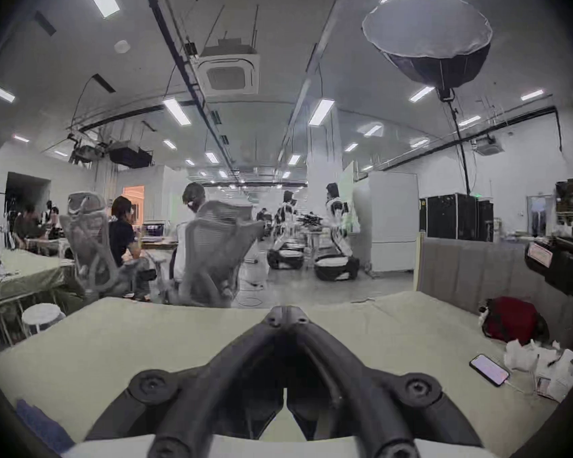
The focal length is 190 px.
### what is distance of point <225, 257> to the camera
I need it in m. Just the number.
1.020

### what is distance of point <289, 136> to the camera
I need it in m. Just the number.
6.562

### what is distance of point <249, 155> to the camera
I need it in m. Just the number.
8.073

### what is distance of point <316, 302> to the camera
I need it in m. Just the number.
2.046

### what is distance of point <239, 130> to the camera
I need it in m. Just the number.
6.718

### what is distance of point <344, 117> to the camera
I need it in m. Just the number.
5.946

